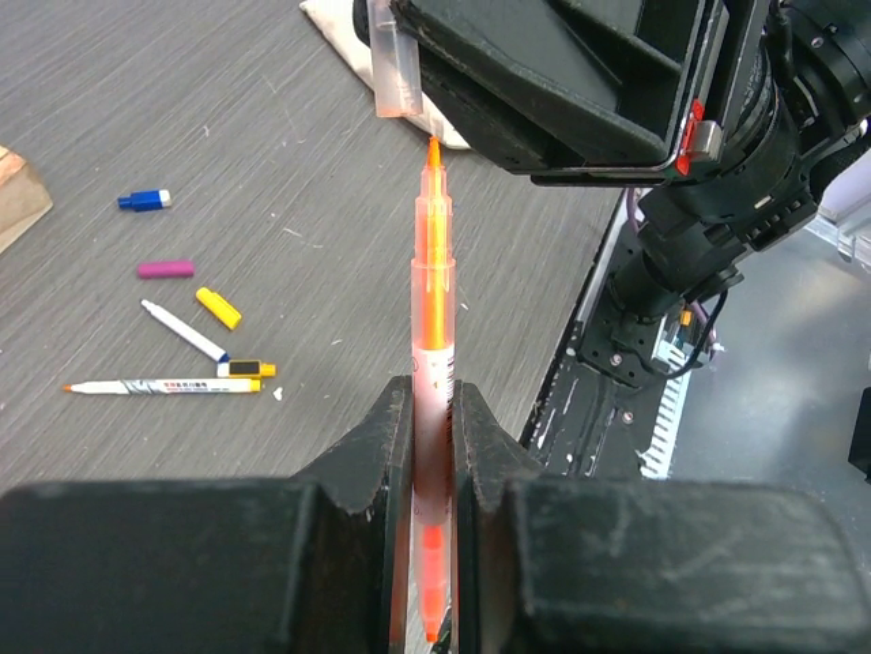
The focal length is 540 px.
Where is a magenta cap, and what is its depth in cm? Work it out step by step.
Pixel: (155, 269)
Endpoints: (137, 270), (193, 268)
Apparent size = sqrt((193 - 137)^2 + (270 - 268)^2) = 56 px
True size: about 4.2 cm
Distance from the camera = focal length * true size / apparent size = 540 * 4.2 / 56 = 40.5 cm
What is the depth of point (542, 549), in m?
0.04
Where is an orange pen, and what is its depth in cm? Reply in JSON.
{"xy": [433, 266], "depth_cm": 11.5}
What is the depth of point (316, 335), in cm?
44.9
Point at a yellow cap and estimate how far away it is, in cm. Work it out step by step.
Pixel: (222, 309)
Endpoints: (200, 288), (237, 324)
Apparent size = sqrt((237 - 200)^2 + (324 - 288)^2) = 52 px
True size: about 4.3 cm
Distance from the camera = focal length * true size / apparent size = 540 * 4.3 / 52 = 44.7 cm
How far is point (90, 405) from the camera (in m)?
0.38
